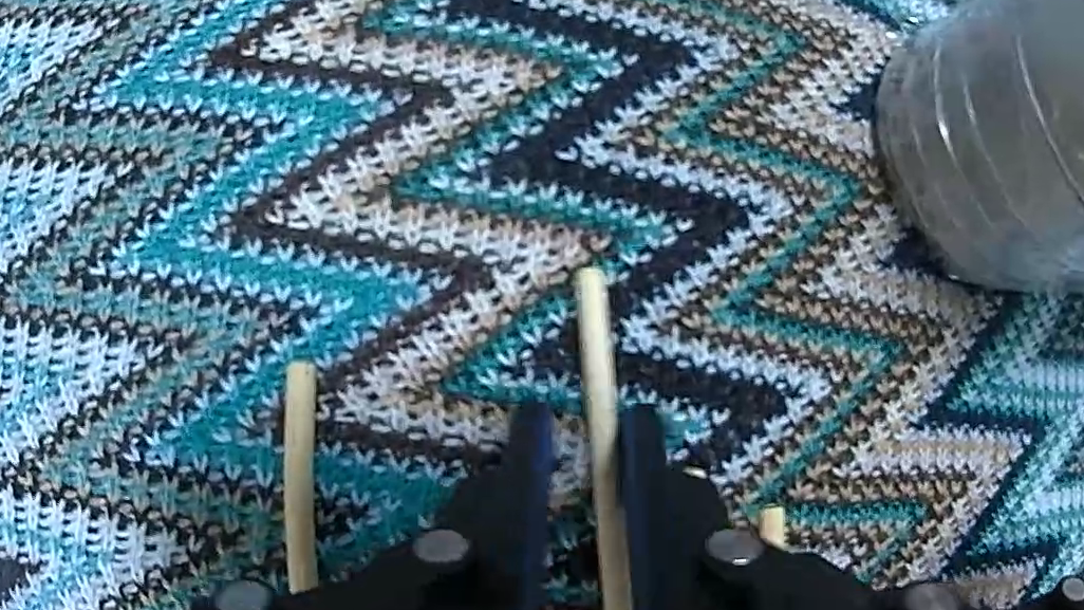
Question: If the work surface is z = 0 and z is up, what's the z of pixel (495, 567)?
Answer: 42 mm.

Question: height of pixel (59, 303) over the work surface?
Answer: 0 mm.

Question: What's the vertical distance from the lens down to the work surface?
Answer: 124 mm.

